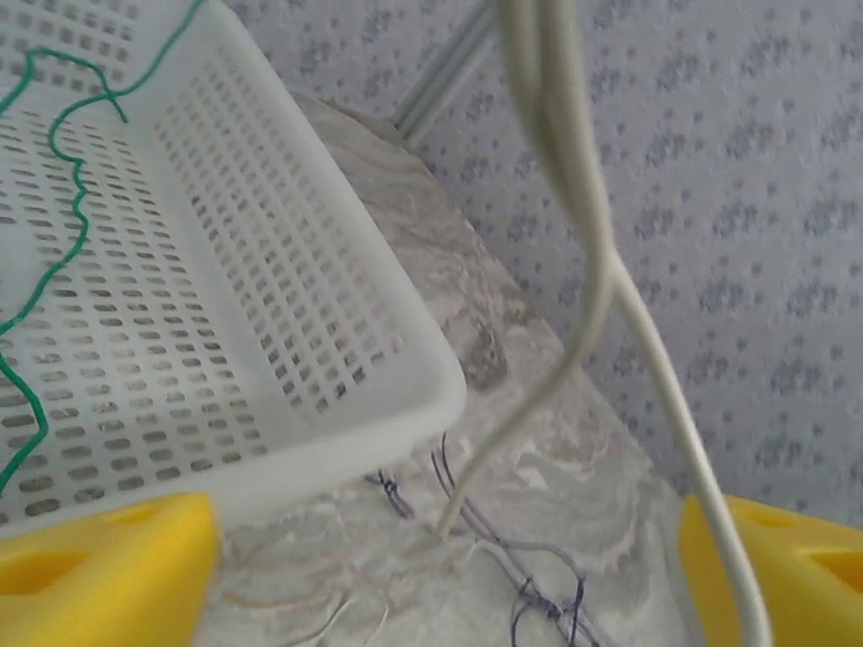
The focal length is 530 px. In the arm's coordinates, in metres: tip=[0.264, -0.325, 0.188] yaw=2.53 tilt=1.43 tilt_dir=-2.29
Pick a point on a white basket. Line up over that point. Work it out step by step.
White basket: at (310, 324)
Going straight down, the gripper lands: below the picture
Gap right in the picture ≈ -0.004 m
Gap up in the picture ≈ 0.179 m
Picture right, in the arm's axes = (cos(yaw), sin(yaw)) = (cos(2.53), sin(2.53)) = (-0.819, 0.574)
Picture up, in the arm's axes = (-sin(yaw), cos(yaw)) = (-0.574, -0.819)
Move = gap right × picture right + gap up × picture up = -0.004 × (-0.819, 0.574) + 0.179 × (-0.574, -0.819) = (-0.099, -0.149) m
Goal = tip + move = (0.264, -0.325) + (-0.099, -0.149) = (0.165, -0.474) m
Length of the move = √((-0.099)² + (-0.149)²) = 0.179 m
Lined up before the move (within 0.02 m)? 0.179 ≥ 0.02, so no
